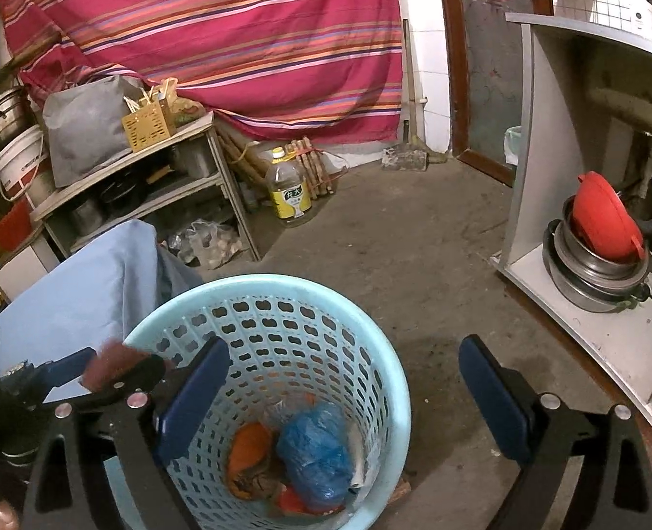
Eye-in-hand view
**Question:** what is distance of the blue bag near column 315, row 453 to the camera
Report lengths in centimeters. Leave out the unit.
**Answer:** 25.3

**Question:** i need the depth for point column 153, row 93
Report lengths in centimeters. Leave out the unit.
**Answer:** 75.0

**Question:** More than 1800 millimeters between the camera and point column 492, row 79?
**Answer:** no

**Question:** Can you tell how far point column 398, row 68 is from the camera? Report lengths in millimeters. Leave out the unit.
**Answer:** 1254

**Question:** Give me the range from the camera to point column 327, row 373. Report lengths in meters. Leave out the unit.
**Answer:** 0.309

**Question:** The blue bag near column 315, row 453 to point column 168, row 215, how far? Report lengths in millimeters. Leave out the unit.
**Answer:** 1136

